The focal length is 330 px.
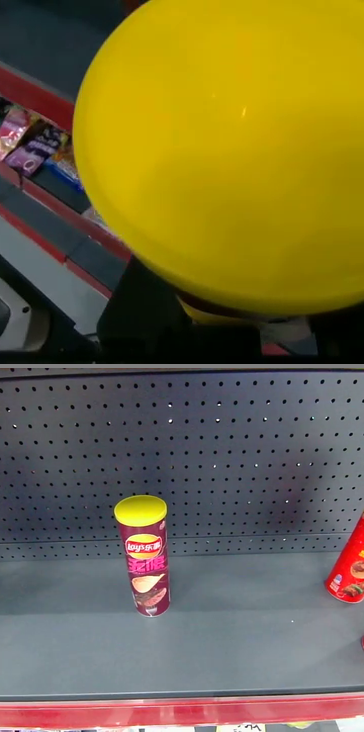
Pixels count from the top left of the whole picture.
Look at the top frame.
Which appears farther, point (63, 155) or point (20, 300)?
point (63, 155)

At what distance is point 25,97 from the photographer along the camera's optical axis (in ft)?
1.488

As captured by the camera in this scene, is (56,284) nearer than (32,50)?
No

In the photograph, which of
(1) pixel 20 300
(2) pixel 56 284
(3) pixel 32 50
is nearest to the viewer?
(1) pixel 20 300

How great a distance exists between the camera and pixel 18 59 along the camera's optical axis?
0.480 m

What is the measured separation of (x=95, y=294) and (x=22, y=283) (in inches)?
30.93

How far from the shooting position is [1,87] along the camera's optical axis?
1.570ft

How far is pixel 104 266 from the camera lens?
45.29 inches

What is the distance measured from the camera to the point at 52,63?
465mm

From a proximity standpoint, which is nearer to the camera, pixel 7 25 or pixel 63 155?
pixel 7 25

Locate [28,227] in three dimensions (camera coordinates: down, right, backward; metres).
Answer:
(0.171, -0.562, -1.295)

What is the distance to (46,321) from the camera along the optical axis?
381mm

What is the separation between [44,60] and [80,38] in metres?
0.070

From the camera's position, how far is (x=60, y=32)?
0.527 m

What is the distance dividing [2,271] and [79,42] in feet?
1.072

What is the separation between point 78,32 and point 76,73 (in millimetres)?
120

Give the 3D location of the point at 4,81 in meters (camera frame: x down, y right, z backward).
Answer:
(-0.135, -0.236, -0.472)

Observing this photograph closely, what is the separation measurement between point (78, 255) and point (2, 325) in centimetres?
83.0

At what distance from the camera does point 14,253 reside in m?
1.296

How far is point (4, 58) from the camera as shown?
484 millimetres

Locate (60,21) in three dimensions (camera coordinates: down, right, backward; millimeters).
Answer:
(-256, -193, -552)

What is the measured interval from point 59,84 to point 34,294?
0.834ft

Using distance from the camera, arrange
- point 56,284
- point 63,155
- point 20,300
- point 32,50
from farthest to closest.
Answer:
point 56,284 → point 63,155 → point 32,50 → point 20,300
